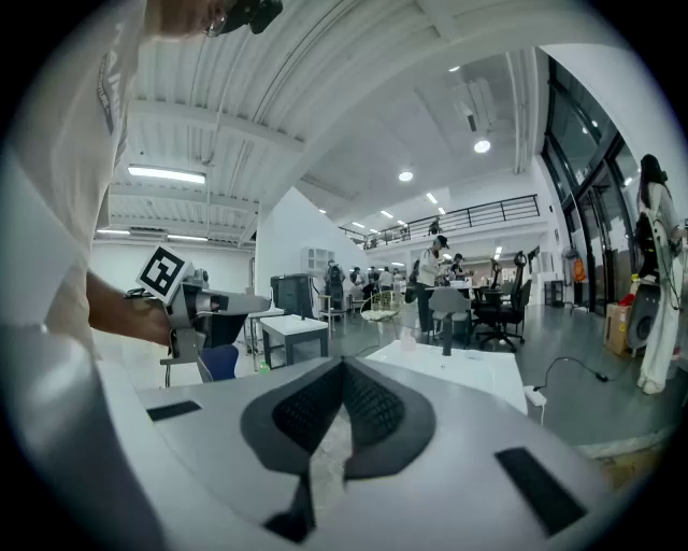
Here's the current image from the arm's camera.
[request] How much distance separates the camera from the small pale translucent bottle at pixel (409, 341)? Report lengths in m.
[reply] 0.8 m
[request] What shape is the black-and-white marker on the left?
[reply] The marker is square.
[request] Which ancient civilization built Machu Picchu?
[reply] Machu Picchu was built by the Inca civilization in the 15th century.
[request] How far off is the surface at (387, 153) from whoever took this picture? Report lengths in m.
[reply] 4.8 m
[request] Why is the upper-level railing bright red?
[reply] The railing isn't bright red; it is dark, close to black.
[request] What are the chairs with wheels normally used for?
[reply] They are normally used for sitting at a desk while being able to roll around.
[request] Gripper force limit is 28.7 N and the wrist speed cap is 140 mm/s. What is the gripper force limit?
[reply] The gripper force limit is 28.7 N.
